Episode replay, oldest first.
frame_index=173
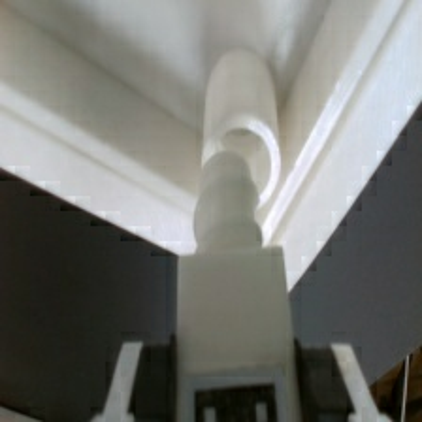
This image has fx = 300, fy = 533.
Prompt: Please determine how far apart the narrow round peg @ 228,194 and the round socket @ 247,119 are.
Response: about 29 mm

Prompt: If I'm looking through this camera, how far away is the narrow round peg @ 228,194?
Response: about 89 mm

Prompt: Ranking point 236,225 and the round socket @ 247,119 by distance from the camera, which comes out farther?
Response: the round socket @ 247,119

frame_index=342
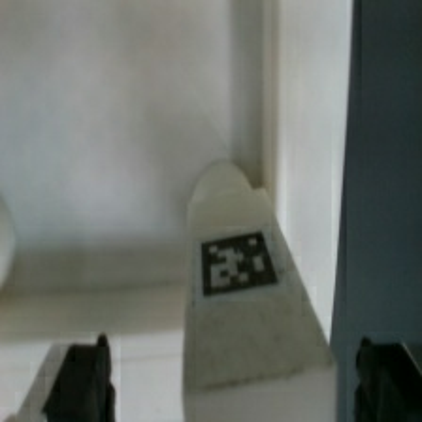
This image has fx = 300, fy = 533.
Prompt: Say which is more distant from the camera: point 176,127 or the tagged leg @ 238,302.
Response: point 176,127

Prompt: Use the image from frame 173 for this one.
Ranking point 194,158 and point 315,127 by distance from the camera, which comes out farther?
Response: point 194,158

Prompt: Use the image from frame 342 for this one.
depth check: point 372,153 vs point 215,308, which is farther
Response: point 372,153

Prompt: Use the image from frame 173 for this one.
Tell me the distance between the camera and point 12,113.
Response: about 118 mm

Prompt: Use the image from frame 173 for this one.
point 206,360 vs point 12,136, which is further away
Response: point 12,136

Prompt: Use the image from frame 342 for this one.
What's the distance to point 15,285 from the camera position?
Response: about 144 mm

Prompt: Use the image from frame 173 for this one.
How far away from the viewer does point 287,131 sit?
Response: about 134 mm

